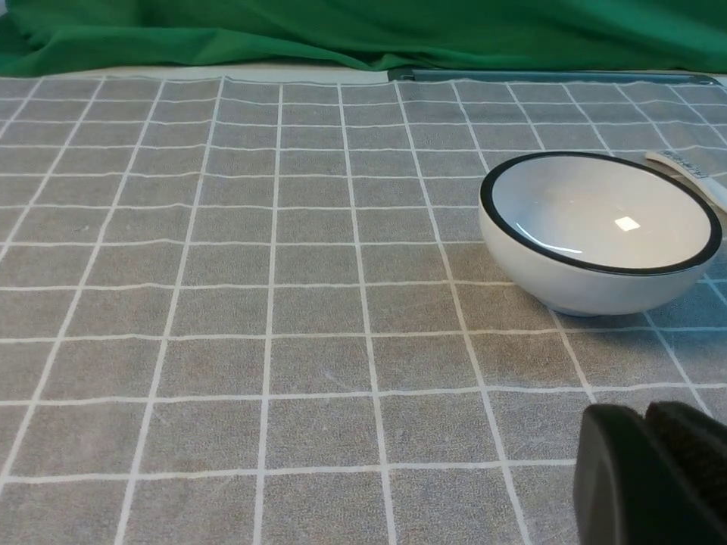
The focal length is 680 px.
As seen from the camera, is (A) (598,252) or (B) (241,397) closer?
(B) (241,397)

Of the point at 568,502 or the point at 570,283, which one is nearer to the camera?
the point at 568,502

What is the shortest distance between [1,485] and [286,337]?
0.130 m

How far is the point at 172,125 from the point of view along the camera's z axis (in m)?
0.498

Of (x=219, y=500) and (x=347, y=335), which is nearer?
(x=219, y=500)

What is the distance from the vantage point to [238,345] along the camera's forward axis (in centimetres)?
32.0

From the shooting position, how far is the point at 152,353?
1.030 feet

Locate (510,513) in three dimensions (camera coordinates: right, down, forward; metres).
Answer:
(0.055, 0.091, 0.255)

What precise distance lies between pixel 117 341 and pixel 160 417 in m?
0.054

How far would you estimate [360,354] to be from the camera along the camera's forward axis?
0.320 meters

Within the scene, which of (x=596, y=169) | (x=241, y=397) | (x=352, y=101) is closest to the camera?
(x=241, y=397)

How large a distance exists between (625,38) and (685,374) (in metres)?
0.394

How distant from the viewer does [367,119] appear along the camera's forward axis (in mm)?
520

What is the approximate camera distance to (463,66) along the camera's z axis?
1.978ft

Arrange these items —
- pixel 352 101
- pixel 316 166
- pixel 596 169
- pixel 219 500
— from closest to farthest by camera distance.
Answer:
pixel 219 500 → pixel 596 169 → pixel 316 166 → pixel 352 101

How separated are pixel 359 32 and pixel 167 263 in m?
0.323

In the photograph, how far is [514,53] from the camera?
2.009 ft

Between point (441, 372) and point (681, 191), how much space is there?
15.8 cm

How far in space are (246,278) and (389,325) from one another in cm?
8.2

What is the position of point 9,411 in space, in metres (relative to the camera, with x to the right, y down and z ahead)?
(-0.146, 0.057, 0.284)

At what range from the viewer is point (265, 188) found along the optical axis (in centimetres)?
43.4

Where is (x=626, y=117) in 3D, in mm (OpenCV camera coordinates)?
(208, -123, 543)

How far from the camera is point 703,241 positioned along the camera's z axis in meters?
0.317
